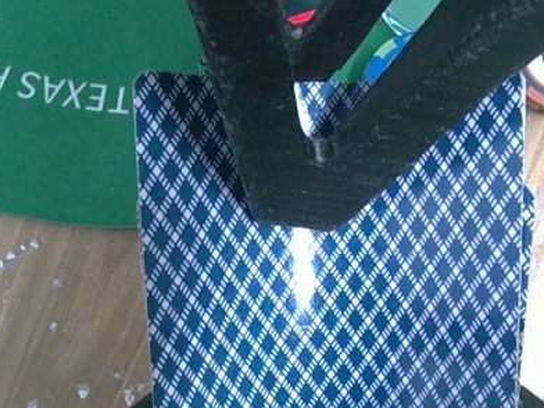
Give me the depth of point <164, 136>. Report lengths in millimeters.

76 mm

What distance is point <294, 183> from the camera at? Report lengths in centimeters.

7.3 cm

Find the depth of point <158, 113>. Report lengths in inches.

3.0 in

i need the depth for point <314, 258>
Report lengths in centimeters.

8.0 cm

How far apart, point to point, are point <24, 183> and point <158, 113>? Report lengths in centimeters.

14.9 cm

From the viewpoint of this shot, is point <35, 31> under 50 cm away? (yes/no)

yes

